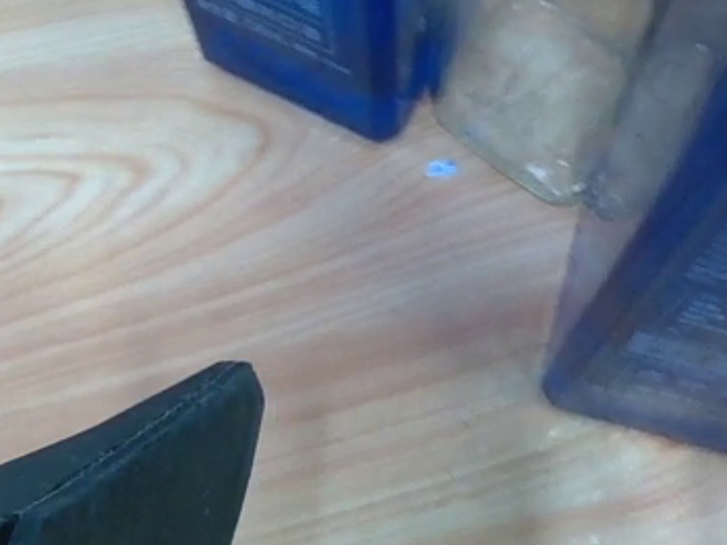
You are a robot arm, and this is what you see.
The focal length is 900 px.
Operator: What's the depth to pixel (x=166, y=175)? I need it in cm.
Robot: 24 cm
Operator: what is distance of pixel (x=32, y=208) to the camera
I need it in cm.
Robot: 24 cm
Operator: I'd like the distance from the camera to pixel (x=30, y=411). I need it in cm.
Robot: 22 cm
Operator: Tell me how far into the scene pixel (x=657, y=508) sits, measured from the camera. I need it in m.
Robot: 0.21 m
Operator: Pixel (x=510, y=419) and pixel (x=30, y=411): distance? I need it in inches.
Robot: 4 in
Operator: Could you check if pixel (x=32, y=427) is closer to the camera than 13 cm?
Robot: no
